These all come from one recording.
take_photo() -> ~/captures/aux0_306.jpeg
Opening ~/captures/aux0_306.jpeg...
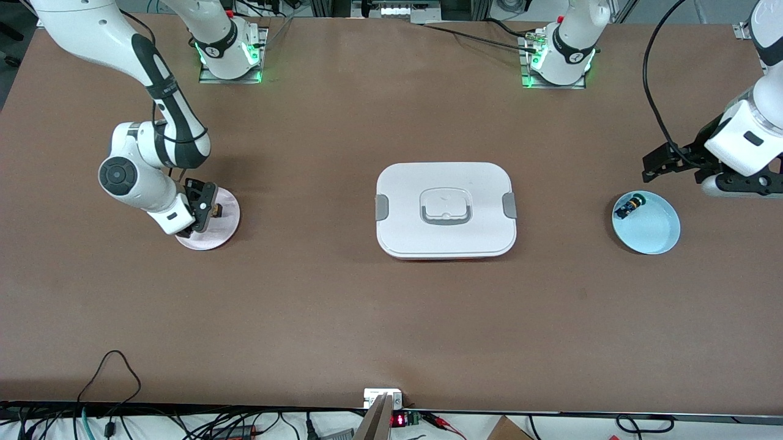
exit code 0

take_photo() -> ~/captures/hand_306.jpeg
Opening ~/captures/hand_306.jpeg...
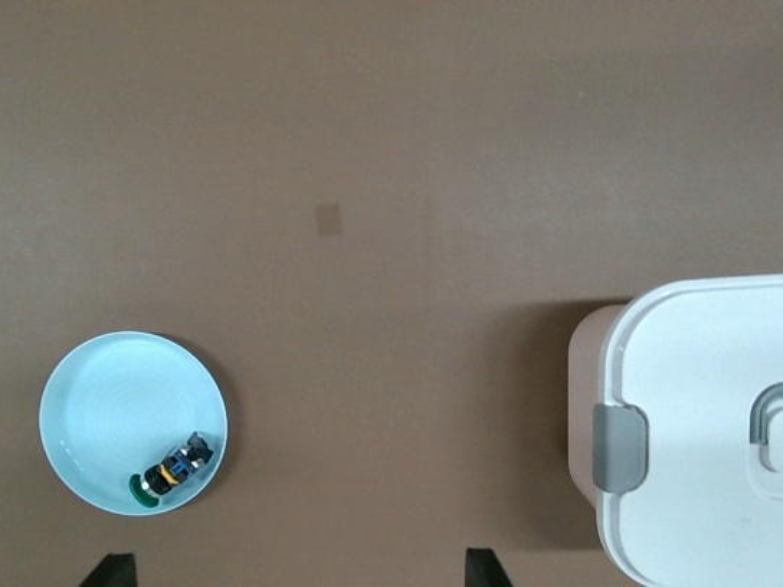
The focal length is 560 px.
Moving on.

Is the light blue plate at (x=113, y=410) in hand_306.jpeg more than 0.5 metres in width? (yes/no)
No
